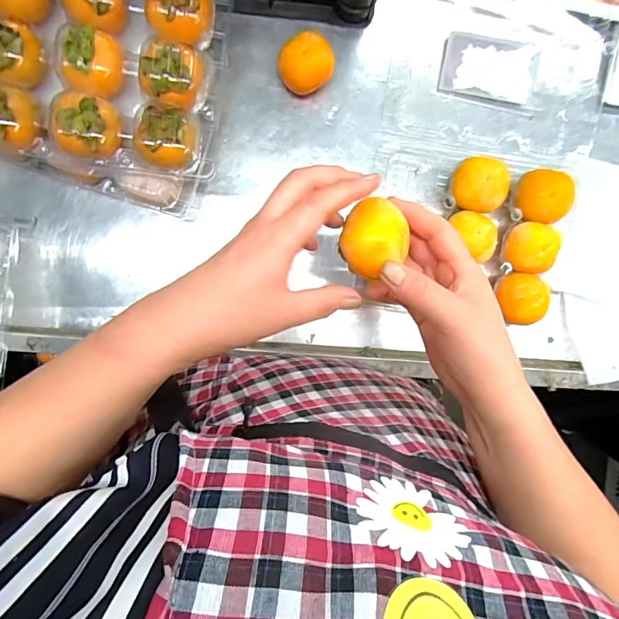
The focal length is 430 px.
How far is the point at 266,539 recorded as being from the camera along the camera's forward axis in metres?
0.17

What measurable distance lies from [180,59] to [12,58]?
0.14m

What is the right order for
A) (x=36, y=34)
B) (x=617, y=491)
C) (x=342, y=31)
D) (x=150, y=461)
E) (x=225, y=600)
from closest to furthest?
(x=225, y=600) → (x=150, y=461) → (x=36, y=34) → (x=342, y=31) → (x=617, y=491)

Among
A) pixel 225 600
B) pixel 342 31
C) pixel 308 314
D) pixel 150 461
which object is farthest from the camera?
pixel 342 31

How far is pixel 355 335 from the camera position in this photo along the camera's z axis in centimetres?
61.9

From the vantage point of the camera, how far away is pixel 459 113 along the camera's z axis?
47.4 centimetres

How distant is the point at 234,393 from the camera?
34.5 centimetres

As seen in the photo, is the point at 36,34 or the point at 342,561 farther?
the point at 36,34

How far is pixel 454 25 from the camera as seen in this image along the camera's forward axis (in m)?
0.50

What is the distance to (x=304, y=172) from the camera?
0.28 m

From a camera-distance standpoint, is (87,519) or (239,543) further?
(87,519)

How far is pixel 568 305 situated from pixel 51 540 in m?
0.52

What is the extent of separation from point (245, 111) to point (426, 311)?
316 millimetres

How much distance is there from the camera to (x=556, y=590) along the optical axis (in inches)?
7.07

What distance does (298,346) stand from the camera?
0.48m

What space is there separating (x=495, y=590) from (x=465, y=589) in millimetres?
14

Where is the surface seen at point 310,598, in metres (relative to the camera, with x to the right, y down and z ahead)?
(0.000, 0.103, 0.155)

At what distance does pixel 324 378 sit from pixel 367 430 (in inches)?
2.78

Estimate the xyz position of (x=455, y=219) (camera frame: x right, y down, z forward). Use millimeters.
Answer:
(150, -92, 446)

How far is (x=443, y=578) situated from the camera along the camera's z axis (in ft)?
0.55

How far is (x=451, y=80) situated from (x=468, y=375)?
34.0cm

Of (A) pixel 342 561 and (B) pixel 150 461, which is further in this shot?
(B) pixel 150 461

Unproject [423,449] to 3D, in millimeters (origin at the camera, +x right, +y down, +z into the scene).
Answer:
(82, 101, 313)
